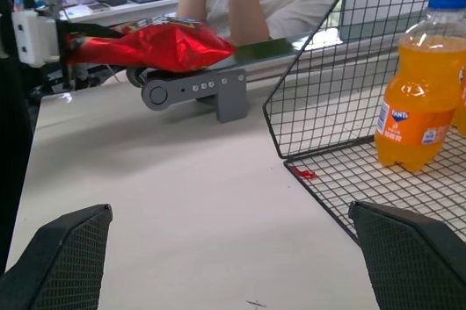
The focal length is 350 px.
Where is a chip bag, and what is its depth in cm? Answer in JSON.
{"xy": [169, 44], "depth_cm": 40.8}
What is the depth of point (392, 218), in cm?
8.1
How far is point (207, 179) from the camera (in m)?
0.377
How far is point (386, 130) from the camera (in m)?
0.337
